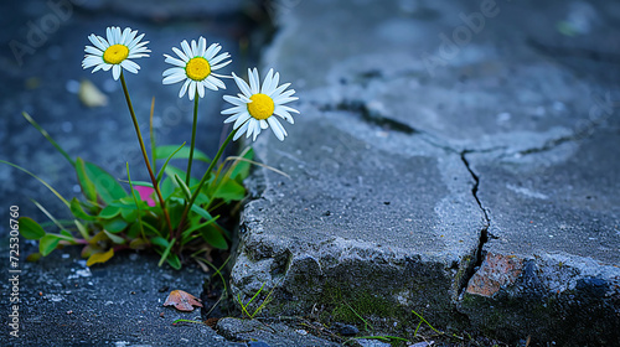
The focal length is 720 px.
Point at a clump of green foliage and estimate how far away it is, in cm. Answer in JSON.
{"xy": [135, 215], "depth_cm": 34.0}
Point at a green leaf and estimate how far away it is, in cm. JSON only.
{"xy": [180, 153], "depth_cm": 35.0}
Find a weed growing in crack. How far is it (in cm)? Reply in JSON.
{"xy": [169, 188], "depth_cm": 34.8}
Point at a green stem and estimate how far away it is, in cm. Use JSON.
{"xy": [144, 153], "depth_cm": 30.6}
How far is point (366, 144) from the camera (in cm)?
38.4
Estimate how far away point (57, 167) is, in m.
0.424
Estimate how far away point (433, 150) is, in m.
0.380
